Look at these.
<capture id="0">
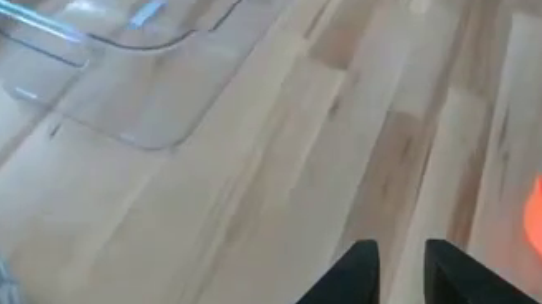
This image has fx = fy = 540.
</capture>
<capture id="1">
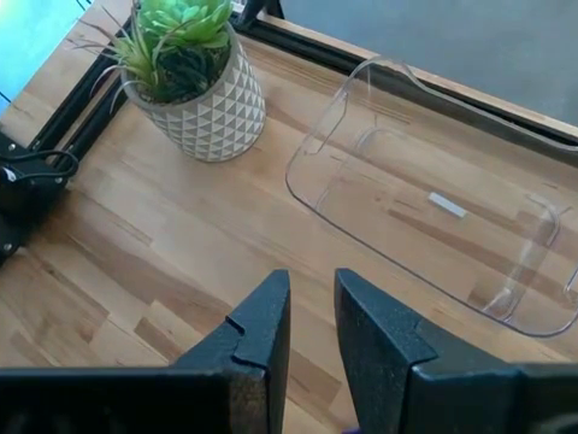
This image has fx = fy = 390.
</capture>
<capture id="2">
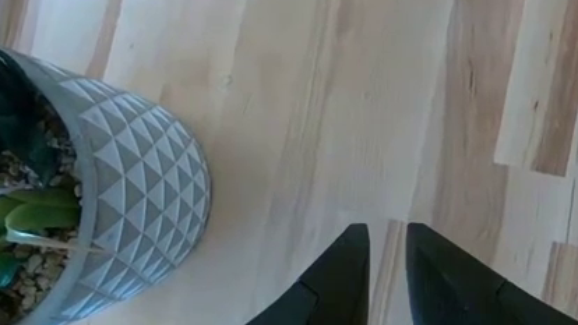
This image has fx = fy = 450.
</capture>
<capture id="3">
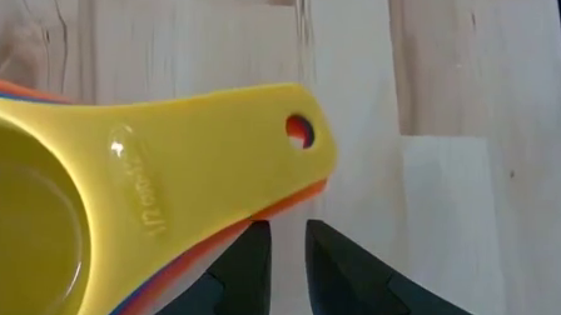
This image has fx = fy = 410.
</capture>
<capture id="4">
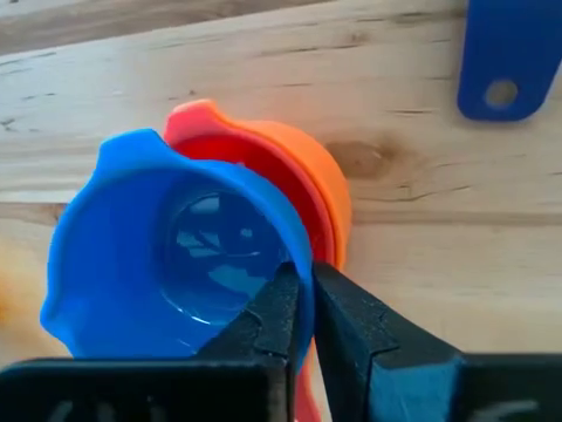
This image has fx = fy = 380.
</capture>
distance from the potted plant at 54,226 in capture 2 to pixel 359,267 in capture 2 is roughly 15.4 cm
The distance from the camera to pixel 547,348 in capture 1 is 37.3 cm.
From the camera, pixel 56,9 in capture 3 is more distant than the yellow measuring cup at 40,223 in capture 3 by 2.4 cm.
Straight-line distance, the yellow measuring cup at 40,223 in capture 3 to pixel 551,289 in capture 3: 21.4 cm.
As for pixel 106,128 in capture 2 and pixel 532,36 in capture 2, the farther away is pixel 532,36 in capture 2.
